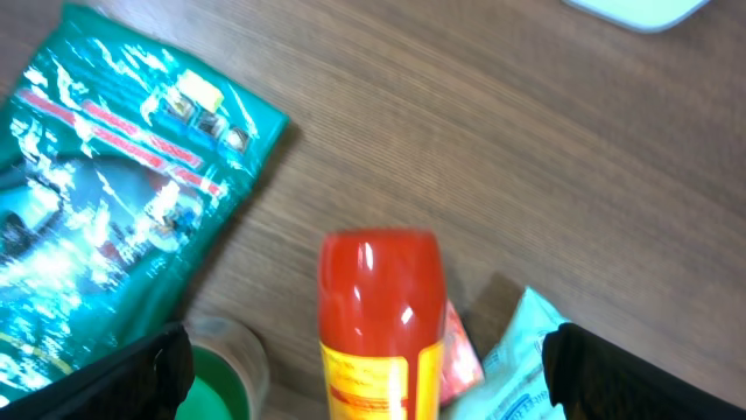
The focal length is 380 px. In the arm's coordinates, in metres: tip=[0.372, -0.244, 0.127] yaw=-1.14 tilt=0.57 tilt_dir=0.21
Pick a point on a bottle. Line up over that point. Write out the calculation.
Bottle: pixel (381, 284)
Where the gripper would land: (350, 306)
Gap right in the image ≈ 0.013 m
Gap up in the image ≈ 0.009 m
Image right, in the arm's axes = (cos(yaw), sin(yaw)) = (cos(-1.14), sin(-1.14)) = (0.418, -0.909)
Image up, in the arm's axes = (-sin(yaw), cos(yaw)) = (0.909, 0.418)
Move = gap right * image right + gap up * image up = 0.013 * (0.418, -0.909) + 0.009 * (0.909, 0.418) = (0.014, -0.008) m
Target = tip + move = (0.372, -0.244) + (0.014, -0.008) = (0.386, -0.252) m
Length of the move = sqrt(0.014^2 + (-0.008)^2) = 0.016 m
Lined up before the move (within 0.02 m)? 0.016 < 0.02, so yes
